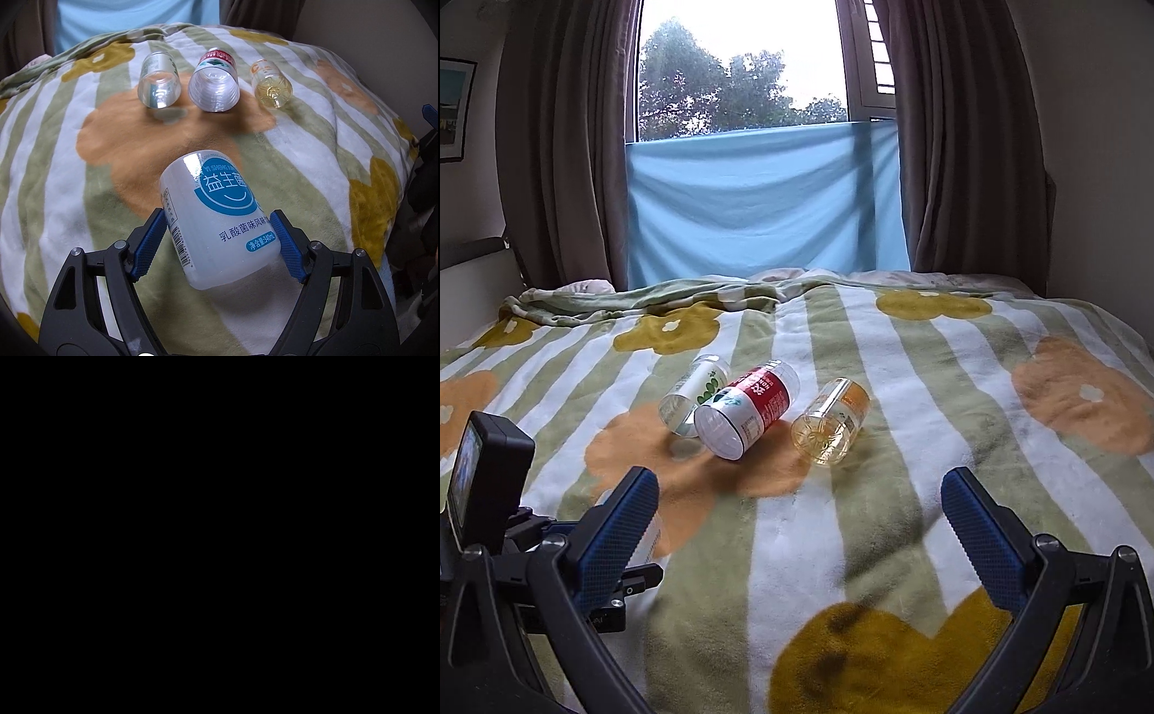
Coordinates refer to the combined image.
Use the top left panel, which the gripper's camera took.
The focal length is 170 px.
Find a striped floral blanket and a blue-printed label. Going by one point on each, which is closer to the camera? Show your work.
Striped floral blanket: pixel (82, 192), depth: about 13.1 cm
Blue-printed label: pixel (219, 219), depth: about 8.0 cm
Depths: 8.0 < 13.1
Closer: blue-printed label
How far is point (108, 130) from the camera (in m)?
0.189
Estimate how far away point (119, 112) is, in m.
0.215
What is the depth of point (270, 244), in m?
0.079
